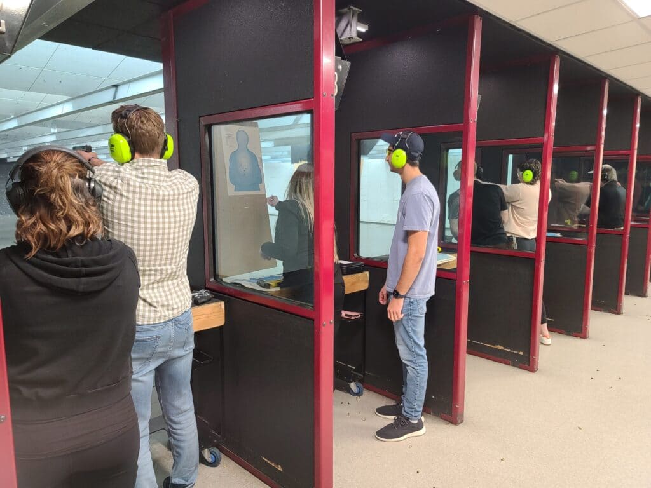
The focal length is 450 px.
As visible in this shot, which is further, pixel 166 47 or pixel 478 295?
pixel 478 295

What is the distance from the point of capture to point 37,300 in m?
1.08

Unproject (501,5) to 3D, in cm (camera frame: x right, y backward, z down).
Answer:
(97, -250, -132)

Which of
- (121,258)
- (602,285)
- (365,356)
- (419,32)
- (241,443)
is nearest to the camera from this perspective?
(121,258)

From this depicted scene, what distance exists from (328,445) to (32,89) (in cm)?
746

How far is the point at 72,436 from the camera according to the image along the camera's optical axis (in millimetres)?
1146

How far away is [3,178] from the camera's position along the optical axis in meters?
19.3

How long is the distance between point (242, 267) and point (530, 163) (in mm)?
2611

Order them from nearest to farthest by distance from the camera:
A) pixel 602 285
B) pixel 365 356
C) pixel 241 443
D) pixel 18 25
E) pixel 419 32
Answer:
pixel 18 25 < pixel 241 443 < pixel 419 32 < pixel 365 356 < pixel 602 285

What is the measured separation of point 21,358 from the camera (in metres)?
1.10

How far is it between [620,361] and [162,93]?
19.3 feet

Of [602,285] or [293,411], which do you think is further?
[602,285]

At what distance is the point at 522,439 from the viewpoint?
2.65m

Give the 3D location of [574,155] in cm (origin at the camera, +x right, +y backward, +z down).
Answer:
(253, -460, -89)

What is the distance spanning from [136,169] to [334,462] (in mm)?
1801

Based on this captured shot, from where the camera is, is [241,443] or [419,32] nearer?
[241,443]

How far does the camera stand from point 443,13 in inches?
101

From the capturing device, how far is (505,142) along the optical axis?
3.67 m

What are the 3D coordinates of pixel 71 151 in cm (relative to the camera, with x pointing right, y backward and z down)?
(-67, -119, -24)

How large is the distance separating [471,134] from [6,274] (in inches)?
90.9

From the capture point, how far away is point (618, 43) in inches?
129

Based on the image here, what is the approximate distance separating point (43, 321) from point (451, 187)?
3.02 meters

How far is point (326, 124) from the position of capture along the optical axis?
1.76 meters
